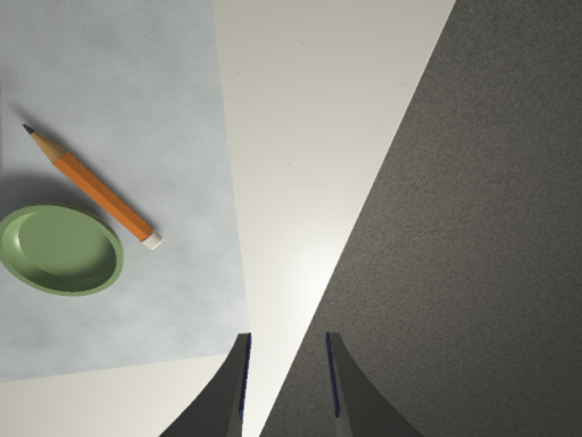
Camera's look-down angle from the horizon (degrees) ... 58
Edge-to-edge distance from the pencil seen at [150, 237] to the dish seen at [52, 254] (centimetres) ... 0.5
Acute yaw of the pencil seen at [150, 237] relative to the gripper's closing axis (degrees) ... 59
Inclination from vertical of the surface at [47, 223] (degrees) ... 90
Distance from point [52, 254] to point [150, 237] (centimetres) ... 6.2
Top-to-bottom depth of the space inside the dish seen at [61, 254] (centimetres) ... 0.8
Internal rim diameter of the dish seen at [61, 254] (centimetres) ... 5.9
